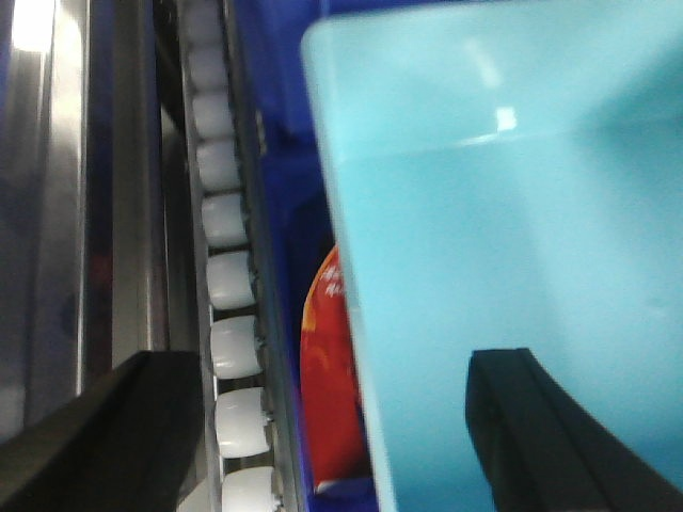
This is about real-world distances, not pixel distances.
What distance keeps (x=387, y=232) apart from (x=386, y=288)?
0.104 feet

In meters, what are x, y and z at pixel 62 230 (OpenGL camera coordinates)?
(-0.146, 0.001, -0.292)

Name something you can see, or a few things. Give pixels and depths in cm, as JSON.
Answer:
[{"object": "white roller track", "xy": [228, 289], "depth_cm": 29.3}]

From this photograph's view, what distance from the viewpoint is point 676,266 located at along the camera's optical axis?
27.9cm

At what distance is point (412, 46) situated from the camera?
0.233 m

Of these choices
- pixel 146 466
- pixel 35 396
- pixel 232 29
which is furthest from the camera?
pixel 232 29

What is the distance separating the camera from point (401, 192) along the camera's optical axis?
0.969 feet

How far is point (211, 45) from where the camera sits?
0.370 metres

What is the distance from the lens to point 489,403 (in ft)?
0.325

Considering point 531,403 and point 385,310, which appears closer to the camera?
point 531,403

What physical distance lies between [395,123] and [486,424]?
200 mm

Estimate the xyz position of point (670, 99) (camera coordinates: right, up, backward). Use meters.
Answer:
(0.192, 0.075, -0.298)

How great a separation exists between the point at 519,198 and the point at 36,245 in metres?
0.265

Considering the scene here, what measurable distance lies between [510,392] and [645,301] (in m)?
0.224

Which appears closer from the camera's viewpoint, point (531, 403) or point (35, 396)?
point (531, 403)

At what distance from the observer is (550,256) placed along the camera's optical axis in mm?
284

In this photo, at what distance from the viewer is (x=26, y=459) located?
7.3cm

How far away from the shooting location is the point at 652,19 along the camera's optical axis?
0.773 feet
